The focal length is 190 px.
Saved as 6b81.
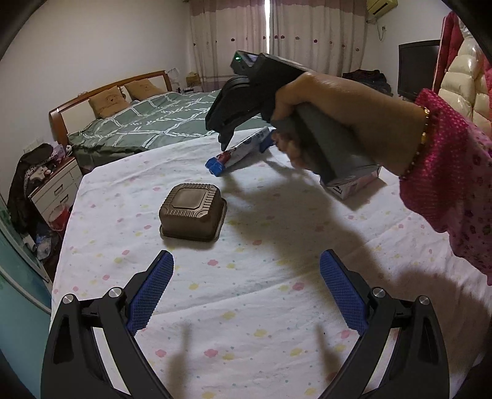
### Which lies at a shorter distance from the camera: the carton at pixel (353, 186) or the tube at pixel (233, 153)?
The carton

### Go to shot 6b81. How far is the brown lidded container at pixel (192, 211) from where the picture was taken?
18.0 cm

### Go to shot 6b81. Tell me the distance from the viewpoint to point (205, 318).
12.7 cm

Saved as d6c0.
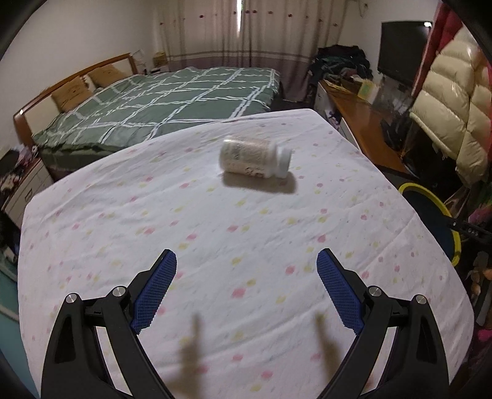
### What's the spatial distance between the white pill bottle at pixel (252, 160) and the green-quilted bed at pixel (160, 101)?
112.3 cm

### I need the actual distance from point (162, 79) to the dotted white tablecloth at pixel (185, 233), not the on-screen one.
197.6 cm

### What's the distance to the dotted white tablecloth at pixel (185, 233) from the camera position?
18.2 cm

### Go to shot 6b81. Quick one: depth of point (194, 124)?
108.1 cm

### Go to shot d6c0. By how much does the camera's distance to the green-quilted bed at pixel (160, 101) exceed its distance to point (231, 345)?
88.0 cm

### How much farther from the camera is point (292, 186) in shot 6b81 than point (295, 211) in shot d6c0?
5.3 cm

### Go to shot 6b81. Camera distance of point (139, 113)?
156.5 cm

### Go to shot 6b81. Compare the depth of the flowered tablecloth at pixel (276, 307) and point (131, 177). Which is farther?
Point (131, 177)

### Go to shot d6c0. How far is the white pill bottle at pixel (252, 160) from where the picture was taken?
21.2 cm

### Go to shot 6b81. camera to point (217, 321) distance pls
12.5 cm

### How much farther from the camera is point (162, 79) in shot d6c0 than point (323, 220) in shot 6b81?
128.3 cm

